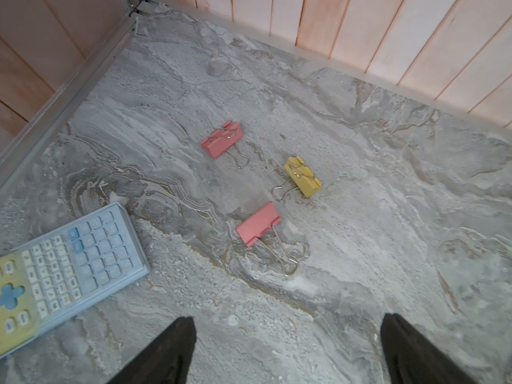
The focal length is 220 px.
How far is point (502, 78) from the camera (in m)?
0.347
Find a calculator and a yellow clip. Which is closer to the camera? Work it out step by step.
Calculator: pixel (69, 268), depth ~ 20.1 cm
Yellow clip: pixel (298, 171), depth ~ 26.9 cm
Comparison: 20.1 < 26.9
Closer: calculator
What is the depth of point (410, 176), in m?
0.314
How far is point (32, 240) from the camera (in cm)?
20.4
